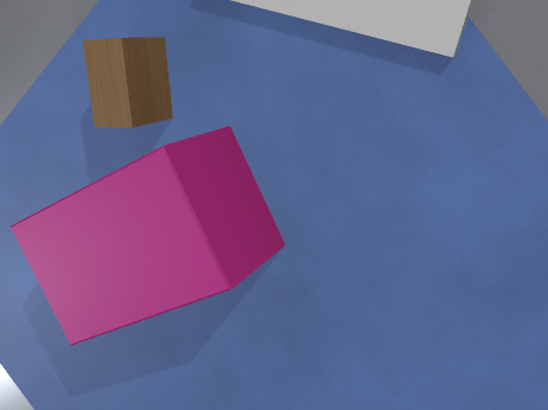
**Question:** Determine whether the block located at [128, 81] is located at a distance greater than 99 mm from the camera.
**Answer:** Yep.

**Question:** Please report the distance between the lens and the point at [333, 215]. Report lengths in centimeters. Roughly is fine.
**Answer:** Roughly 23 cm.

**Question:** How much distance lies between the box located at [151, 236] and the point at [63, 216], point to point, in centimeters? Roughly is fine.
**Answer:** Roughly 4 cm.

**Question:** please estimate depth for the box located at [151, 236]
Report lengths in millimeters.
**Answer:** Roughly 211 mm.

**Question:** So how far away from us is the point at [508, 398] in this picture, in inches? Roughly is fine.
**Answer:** Roughly 9 in.

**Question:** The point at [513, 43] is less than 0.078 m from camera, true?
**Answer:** Nope.

